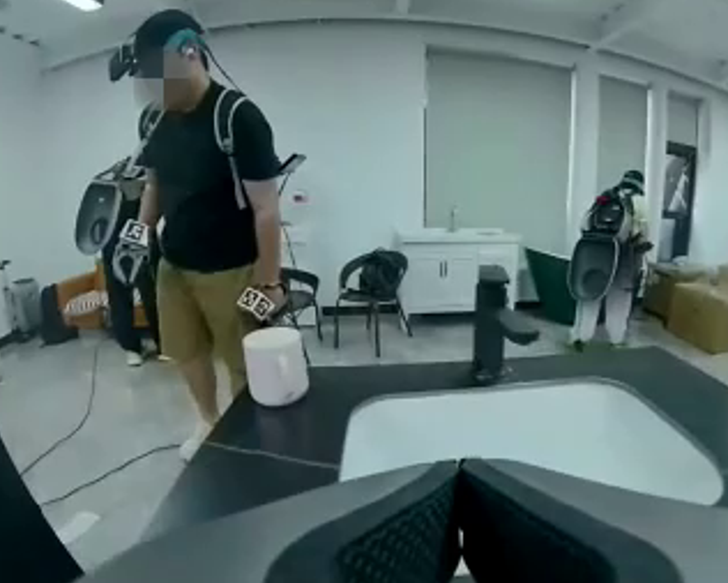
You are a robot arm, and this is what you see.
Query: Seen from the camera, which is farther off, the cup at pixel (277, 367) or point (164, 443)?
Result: point (164, 443)
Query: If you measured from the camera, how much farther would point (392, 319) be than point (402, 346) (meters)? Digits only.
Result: 0.59
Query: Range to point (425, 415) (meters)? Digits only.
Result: 0.46
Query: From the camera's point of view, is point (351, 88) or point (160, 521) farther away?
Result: point (351, 88)
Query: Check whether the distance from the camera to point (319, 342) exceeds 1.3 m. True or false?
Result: true
